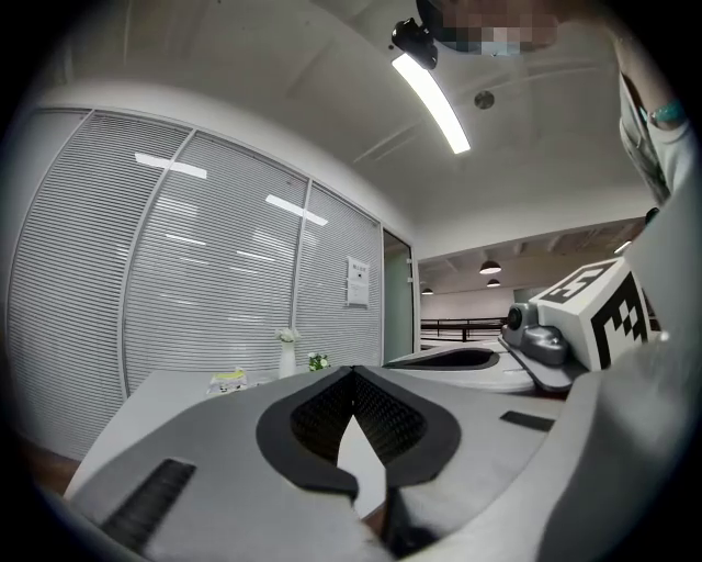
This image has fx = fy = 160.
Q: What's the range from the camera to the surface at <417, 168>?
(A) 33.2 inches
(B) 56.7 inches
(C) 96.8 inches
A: C
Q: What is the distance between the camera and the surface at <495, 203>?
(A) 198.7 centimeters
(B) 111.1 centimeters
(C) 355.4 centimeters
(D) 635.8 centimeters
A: A
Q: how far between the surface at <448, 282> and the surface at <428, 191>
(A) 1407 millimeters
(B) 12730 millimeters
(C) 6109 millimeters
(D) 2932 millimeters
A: D
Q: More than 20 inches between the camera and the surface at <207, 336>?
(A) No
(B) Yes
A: B
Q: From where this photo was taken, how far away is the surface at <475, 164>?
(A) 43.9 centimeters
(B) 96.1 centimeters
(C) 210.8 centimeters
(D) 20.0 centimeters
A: C
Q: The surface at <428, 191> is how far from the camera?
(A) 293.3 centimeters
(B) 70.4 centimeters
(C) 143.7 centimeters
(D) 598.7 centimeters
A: A
